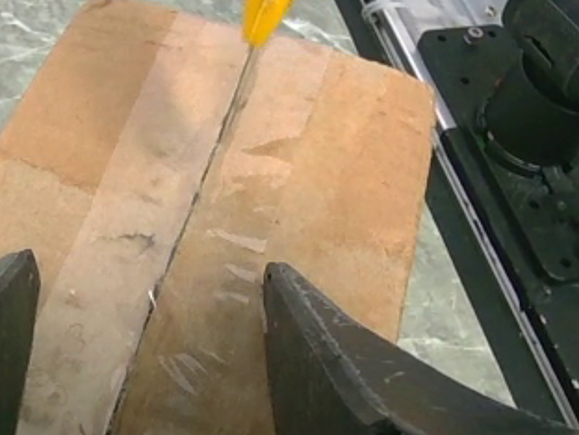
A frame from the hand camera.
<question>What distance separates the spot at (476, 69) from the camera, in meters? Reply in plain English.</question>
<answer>The spot at (476, 69) lies at roughly 0.518 meters from the camera.</answer>
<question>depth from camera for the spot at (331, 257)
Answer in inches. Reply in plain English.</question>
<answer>Along the camera's viewing axis, the spot at (331, 257) is 6.5 inches out.</answer>
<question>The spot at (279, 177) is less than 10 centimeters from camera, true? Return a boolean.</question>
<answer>false</answer>
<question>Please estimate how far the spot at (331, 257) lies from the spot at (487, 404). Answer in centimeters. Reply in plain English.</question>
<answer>The distance separating the spot at (331, 257) and the spot at (487, 404) is roughly 8.2 centimeters.</answer>
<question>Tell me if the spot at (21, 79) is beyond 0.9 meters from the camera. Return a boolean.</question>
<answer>false</answer>
